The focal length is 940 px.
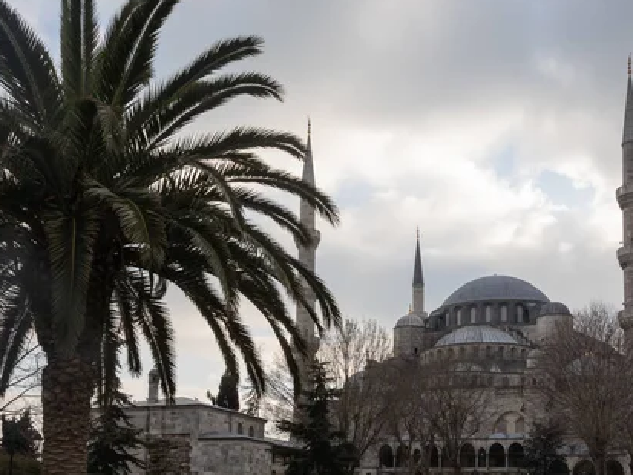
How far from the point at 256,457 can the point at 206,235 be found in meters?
34.9

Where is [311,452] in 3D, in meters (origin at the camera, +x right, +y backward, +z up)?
(-0.19, -38.85, -8.97)

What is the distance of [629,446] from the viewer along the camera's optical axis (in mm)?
49479

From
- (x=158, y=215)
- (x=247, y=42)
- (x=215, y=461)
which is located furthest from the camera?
(x=215, y=461)

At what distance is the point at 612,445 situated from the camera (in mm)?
53529

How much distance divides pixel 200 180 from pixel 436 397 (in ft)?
147

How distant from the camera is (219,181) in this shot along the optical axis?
12041mm

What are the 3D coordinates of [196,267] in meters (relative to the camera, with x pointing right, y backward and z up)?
(-1.89, -14.79, -0.47)

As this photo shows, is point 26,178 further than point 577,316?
No

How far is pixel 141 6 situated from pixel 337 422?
42.1 m

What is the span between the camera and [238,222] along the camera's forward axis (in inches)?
471

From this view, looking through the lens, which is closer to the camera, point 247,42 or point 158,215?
point 158,215

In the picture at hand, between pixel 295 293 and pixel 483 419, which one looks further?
pixel 483 419

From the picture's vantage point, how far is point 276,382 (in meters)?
50.2

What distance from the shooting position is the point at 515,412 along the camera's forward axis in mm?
72053

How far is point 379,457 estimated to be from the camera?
73897mm

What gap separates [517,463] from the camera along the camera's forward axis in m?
70.0

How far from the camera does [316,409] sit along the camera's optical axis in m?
39.1

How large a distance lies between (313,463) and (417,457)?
3776 cm

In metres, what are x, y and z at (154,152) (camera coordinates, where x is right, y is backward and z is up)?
(-2.48, -14.29, 1.30)

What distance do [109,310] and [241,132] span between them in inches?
152

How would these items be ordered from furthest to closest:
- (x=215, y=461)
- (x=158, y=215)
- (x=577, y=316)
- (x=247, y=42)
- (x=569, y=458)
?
(x=569, y=458) → (x=577, y=316) → (x=215, y=461) → (x=247, y=42) → (x=158, y=215)

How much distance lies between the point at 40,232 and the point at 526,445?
52.7 metres
